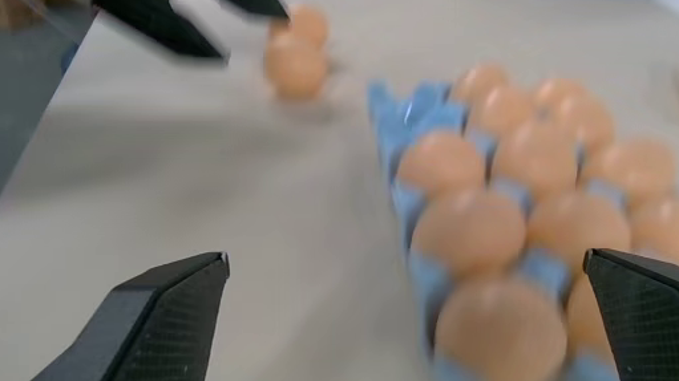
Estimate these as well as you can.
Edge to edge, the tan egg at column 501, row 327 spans 40 mm.
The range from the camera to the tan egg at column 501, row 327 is 161 mm.
